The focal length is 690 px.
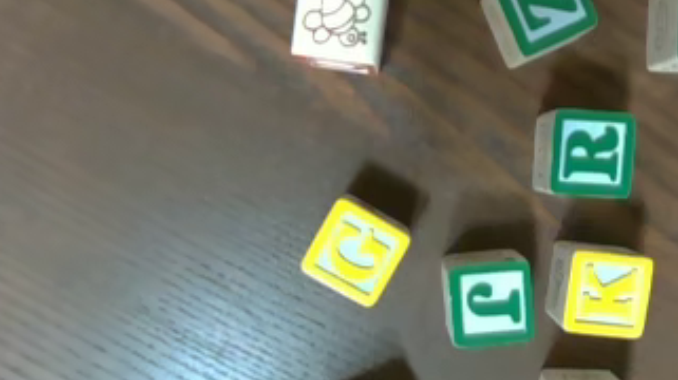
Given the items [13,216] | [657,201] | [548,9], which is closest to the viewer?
[548,9]

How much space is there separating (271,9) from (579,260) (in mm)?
151

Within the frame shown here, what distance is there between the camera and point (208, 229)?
279 mm

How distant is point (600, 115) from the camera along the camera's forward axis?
236 millimetres

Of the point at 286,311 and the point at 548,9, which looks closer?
the point at 548,9

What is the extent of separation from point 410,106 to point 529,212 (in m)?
0.063

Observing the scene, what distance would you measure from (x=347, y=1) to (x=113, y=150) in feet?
0.365

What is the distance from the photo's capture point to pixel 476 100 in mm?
269

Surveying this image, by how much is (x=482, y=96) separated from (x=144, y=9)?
0.135 meters

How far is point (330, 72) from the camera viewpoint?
273mm

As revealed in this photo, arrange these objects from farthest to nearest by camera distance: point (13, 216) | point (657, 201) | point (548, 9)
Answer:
1. point (13, 216)
2. point (657, 201)
3. point (548, 9)

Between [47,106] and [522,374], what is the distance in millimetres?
217

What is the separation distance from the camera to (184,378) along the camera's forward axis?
0.282 m

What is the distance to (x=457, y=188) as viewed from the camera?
10.66 inches

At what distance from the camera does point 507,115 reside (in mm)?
268

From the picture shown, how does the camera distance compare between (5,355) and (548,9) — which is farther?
(5,355)

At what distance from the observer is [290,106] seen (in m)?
0.275

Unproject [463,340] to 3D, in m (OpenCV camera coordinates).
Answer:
(0.046, 0.055, 0.244)

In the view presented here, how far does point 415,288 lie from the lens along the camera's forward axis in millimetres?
274

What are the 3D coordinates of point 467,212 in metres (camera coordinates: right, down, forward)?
(0.052, 0.009, 0.271)

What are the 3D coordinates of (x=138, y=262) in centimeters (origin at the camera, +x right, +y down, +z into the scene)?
(-7.9, 3.0, 28.2)

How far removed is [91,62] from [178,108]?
0.038 m

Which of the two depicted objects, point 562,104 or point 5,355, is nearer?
point 562,104
